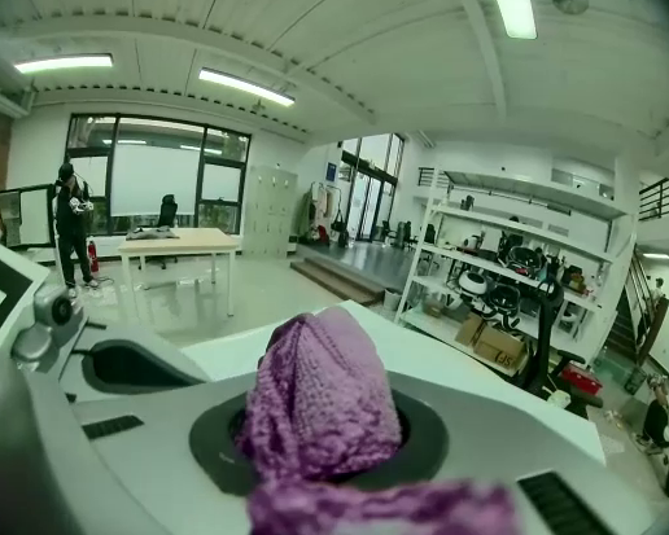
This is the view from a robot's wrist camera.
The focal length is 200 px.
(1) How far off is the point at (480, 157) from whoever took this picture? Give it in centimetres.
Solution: 513.1 cm
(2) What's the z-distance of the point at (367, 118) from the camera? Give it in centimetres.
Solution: 259.6 cm
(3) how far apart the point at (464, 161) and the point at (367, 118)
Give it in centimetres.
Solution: 514.2 cm
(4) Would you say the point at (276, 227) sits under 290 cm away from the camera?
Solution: No
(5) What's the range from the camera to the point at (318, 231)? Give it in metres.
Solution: 4.780 m
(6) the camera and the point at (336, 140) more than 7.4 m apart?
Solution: No
